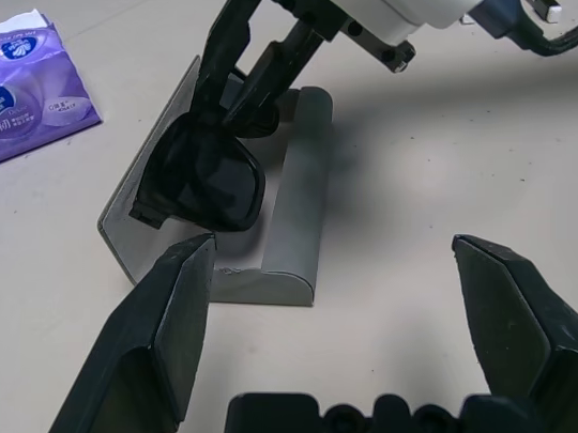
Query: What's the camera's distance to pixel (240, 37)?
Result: approximately 18.2 centimetres
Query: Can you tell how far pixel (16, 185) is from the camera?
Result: approximately 28.9 centimetres
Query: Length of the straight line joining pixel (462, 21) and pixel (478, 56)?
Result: approximately 6.4 centimetres
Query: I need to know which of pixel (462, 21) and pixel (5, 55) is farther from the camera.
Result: pixel (462, 21)
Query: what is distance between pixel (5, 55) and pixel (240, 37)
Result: approximately 20.0 centimetres
